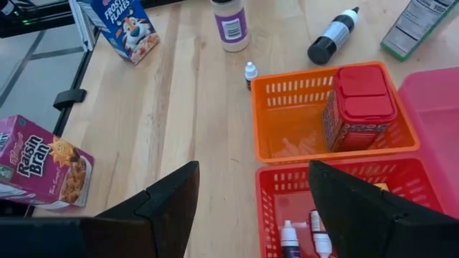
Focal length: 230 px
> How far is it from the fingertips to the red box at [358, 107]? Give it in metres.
0.153 m
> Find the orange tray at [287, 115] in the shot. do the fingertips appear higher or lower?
lower
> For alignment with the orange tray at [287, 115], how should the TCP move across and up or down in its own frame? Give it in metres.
right 0.064 m; down 0.036 m
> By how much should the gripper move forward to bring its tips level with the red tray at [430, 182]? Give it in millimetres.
70 mm
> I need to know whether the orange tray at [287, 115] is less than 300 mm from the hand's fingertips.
yep
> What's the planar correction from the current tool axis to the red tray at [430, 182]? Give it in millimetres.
right 156 mm; down 53 mm
